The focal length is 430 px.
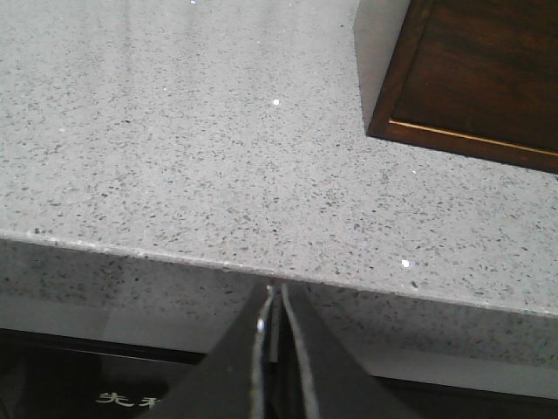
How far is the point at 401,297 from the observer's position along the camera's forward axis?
183 mm

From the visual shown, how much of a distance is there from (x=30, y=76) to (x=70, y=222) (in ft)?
0.49

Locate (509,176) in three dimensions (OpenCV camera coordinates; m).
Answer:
(0.144, -0.010, 0.272)

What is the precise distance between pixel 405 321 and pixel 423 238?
4.4 centimetres

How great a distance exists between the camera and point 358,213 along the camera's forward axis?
221 millimetres

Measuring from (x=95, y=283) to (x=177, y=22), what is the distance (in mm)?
307

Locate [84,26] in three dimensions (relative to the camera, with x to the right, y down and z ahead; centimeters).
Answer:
(-16.6, -14.0, 36.9)

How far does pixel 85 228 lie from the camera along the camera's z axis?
0.18 metres

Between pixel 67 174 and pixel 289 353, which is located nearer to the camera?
pixel 289 353

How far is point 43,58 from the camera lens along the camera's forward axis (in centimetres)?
31.0

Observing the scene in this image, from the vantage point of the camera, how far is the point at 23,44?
0.32 meters

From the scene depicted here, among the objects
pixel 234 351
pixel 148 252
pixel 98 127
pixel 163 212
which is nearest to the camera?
pixel 234 351

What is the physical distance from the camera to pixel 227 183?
225mm

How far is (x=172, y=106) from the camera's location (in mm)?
282

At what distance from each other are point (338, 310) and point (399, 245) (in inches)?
1.74

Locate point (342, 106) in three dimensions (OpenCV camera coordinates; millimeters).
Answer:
(47, -64, 321)

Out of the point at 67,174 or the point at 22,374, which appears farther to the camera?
the point at 67,174

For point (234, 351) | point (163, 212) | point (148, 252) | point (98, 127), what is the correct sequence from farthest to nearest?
point (98, 127)
point (163, 212)
point (148, 252)
point (234, 351)

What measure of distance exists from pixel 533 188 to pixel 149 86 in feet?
0.84

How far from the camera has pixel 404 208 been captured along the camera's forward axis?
230 millimetres

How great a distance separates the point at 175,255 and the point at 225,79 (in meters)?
0.19

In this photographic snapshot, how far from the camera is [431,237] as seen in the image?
213 mm

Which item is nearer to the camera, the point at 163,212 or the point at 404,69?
the point at 163,212
